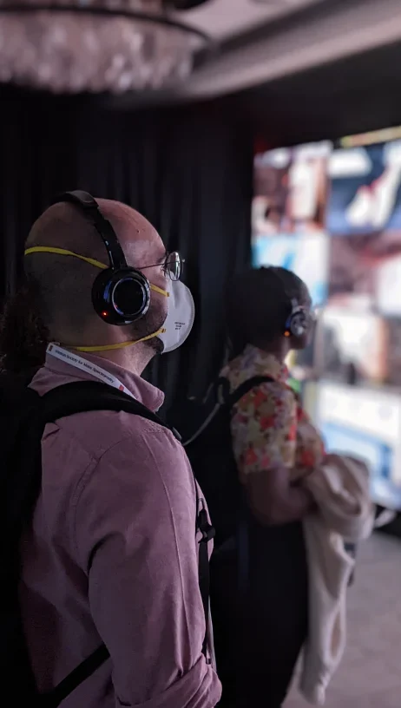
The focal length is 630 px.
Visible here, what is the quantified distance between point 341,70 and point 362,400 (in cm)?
157

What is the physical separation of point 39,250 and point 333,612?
109 cm

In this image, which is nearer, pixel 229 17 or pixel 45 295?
pixel 45 295

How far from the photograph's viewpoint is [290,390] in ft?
3.81

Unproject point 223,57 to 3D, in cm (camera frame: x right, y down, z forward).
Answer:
(12, -155, 332)

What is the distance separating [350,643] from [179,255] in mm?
1989

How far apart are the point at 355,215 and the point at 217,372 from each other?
7.77ft

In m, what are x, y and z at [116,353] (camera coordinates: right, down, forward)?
(-0.10, 0.00, 0.76)

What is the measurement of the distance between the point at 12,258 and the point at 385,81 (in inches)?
97.7

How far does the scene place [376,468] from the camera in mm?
3086

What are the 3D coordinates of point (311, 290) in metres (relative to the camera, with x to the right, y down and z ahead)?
(0.18, -0.11, 1.04)

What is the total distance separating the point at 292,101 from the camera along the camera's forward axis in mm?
3193

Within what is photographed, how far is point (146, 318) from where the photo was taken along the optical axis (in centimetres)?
76

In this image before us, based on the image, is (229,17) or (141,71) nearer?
(141,71)

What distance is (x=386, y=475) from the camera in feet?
9.98

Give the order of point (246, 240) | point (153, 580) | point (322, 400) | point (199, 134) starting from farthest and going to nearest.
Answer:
point (322, 400), point (199, 134), point (246, 240), point (153, 580)

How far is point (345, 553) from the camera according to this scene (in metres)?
1.43

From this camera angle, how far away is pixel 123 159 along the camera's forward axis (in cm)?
215

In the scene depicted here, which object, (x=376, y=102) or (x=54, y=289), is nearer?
(x=54, y=289)

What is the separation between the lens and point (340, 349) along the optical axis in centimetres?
321

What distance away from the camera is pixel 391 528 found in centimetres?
325

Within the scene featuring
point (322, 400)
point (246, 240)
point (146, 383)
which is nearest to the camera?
point (146, 383)

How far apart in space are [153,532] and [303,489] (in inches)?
29.5
